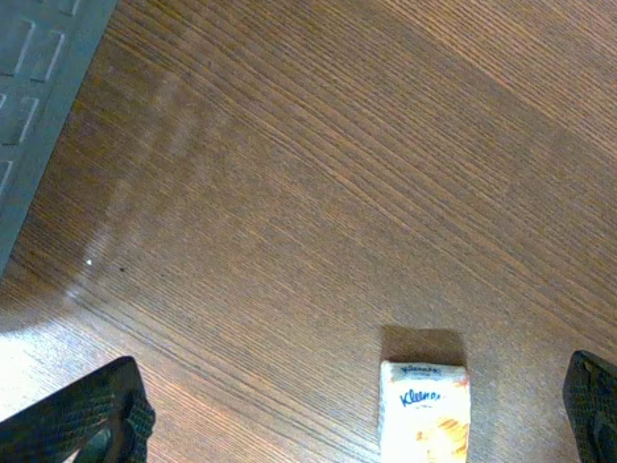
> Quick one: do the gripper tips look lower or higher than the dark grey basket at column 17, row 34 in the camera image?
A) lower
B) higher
A) lower
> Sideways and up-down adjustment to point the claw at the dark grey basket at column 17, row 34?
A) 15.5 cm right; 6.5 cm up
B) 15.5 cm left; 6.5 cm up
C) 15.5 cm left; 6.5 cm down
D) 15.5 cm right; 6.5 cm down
B) 15.5 cm left; 6.5 cm up
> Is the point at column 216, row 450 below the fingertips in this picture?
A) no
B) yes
B) yes
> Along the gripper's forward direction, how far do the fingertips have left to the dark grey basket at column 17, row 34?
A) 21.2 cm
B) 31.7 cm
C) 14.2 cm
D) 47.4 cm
C) 14.2 cm
